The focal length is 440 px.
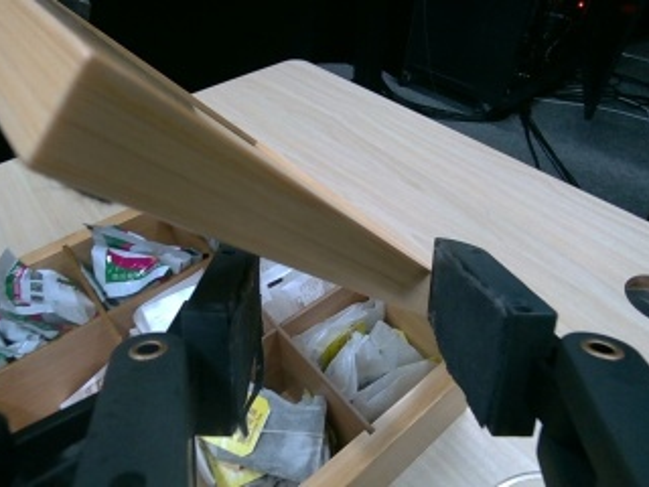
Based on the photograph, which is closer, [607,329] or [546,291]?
[607,329]

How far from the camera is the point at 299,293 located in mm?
268

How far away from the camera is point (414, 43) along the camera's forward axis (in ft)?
5.512

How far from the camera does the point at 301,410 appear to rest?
0.211 m

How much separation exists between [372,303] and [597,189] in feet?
4.799

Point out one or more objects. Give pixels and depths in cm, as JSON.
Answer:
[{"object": "lid", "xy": [183, 161], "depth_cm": 4.9}]

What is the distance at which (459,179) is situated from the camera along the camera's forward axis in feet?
1.475

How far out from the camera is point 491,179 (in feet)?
1.475

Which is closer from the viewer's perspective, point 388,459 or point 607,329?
point 388,459

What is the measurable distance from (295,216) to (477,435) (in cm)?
25.2

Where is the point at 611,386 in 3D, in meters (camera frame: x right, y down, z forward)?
(0.037, 0.019, 0.059)

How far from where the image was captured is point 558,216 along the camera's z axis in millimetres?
410

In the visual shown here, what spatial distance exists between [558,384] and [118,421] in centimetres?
6.0

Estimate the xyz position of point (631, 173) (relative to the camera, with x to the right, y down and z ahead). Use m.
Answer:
(1.022, -0.233, 1.497)

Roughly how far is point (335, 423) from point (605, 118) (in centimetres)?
197.3

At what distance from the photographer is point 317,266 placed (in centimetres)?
8.0

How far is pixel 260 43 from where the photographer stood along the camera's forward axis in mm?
1319

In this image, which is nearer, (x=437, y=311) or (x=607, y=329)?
(x=437, y=311)
